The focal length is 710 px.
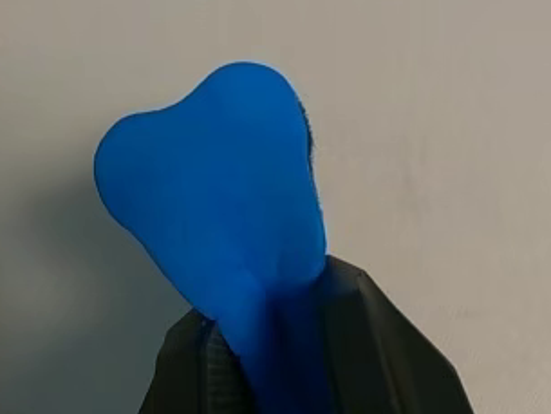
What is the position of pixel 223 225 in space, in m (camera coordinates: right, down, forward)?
(-0.008, 0.003, 0.112)

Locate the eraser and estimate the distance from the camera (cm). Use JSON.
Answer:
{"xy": [221, 203], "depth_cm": 11.1}

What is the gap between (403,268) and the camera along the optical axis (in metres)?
0.177

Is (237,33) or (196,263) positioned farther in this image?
(237,33)

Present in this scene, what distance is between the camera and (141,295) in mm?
172

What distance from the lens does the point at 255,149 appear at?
0.111 metres

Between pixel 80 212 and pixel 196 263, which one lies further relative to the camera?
pixel 80 212

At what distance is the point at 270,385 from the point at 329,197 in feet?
0.238

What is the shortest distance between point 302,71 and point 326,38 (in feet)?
0.037

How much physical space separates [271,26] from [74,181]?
0.066 m

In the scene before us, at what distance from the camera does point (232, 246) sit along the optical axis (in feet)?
0.369

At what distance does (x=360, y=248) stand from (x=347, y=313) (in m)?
0.075

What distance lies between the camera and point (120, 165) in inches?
4.41

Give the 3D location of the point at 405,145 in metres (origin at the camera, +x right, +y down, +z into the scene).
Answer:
(0.033, -0.016, 0.185)

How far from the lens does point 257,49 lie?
0.190 meters

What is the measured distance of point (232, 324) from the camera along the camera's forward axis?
11.2 centimetres

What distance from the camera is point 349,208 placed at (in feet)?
0.591
